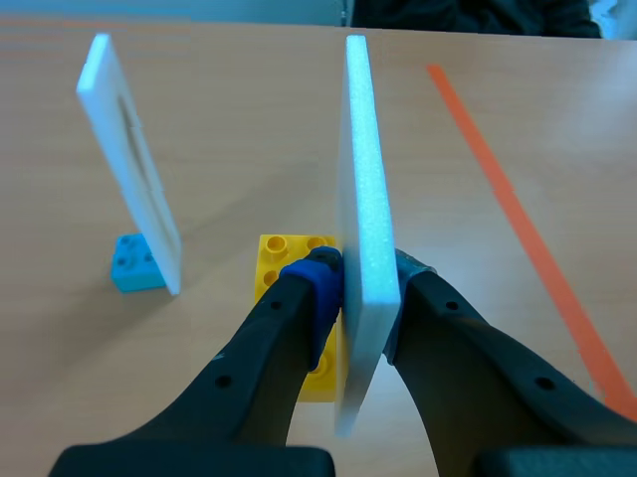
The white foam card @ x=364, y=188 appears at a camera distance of 88 millimetres.
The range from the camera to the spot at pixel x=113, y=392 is 214 millimetres.
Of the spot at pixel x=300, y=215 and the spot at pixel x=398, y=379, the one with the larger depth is the spot at pixel x=300, y=215.
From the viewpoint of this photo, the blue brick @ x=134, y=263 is 240 millimetres away.
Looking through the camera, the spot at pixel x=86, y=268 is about 258 millimetres away.
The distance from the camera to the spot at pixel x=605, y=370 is 246 millimetres.
